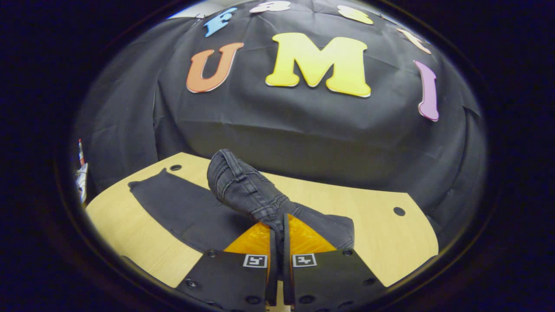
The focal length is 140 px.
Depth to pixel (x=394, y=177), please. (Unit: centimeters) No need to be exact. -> 44 centimeters
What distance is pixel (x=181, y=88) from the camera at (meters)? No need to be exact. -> 0.50 meters
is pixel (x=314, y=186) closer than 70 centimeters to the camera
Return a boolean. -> true
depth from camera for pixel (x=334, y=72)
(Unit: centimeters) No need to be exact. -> 36 centimeters
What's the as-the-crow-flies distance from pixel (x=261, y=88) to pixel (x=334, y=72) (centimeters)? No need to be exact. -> 28 centimeters
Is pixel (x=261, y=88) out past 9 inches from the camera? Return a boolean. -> true
